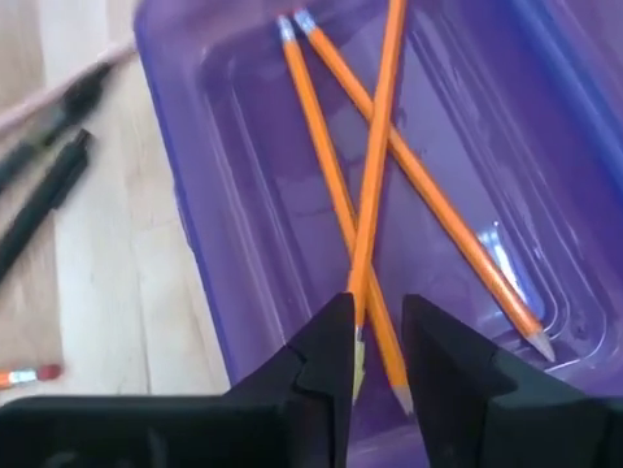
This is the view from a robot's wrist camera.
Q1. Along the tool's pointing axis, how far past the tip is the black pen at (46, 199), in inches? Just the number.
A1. 4.3

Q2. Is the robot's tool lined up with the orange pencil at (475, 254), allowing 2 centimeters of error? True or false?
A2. false

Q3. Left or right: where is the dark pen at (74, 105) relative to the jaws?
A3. left

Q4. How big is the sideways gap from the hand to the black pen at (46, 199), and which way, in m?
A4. 0.158 to the left

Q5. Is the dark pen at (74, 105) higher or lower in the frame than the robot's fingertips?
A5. higher

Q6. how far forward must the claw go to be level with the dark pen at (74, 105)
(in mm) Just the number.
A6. 135

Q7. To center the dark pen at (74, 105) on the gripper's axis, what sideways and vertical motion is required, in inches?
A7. 5.9 to the left / 1.7 up

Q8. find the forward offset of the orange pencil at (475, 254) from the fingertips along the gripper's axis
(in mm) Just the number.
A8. 53

